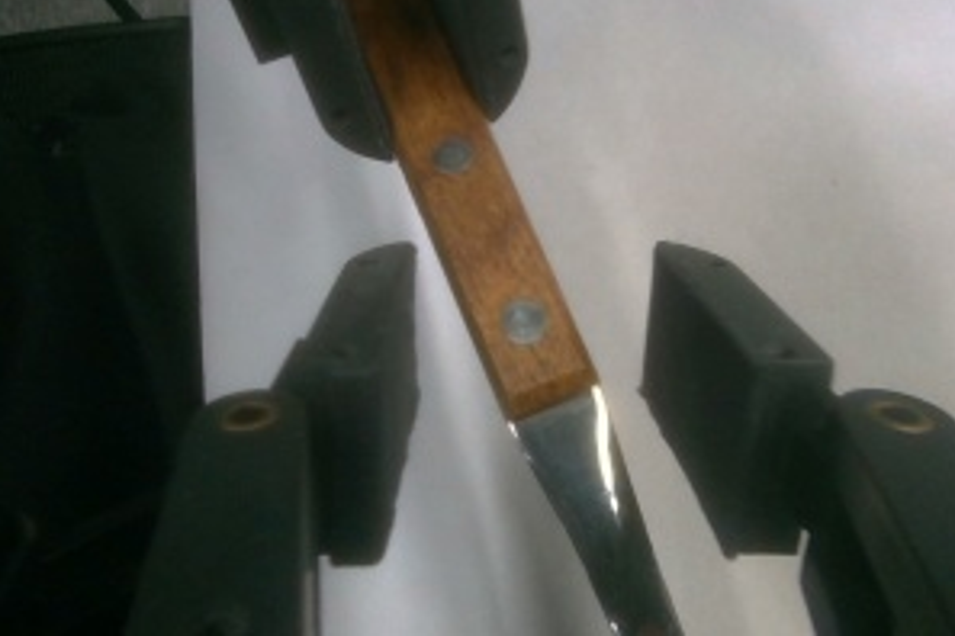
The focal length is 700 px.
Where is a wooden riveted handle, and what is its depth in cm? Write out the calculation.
Location: (509, 293)
Opposite edges: (401, 163), (486, 126)
Apparent size = sqrt((486 - 401)^2 + (163 - 126)^2) = 93 px
Real size: about 1.3 cm
Distance from the camera = focal length * real size / apparent size = 700 * 1.3 / 93 = 9.8 cm
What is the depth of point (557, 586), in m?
0.128
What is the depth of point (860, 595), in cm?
5.9
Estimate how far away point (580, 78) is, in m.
0.168
